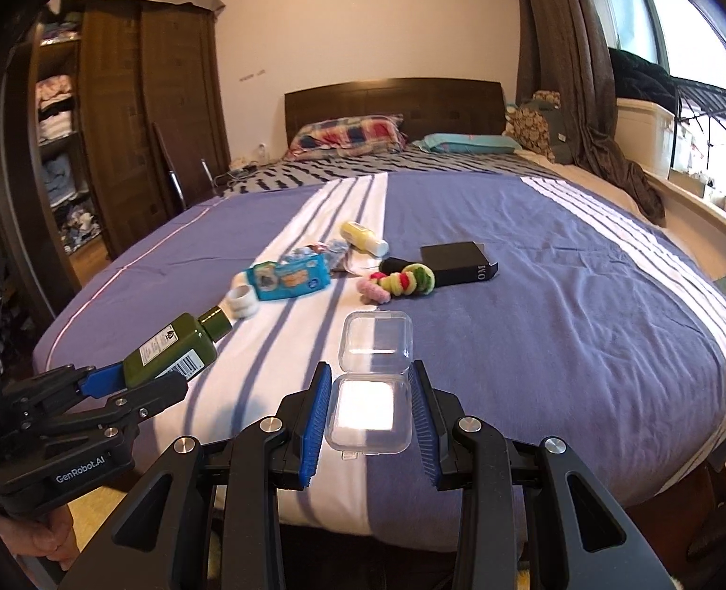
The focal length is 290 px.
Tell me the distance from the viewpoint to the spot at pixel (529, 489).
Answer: 5 cm
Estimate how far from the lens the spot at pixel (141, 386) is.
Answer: 12 cm
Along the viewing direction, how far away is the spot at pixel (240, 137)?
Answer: 187 cm
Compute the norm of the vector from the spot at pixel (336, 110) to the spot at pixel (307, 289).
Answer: 180 cm
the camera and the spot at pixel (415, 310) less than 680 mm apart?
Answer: Yes
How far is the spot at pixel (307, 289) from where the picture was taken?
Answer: 34 cm
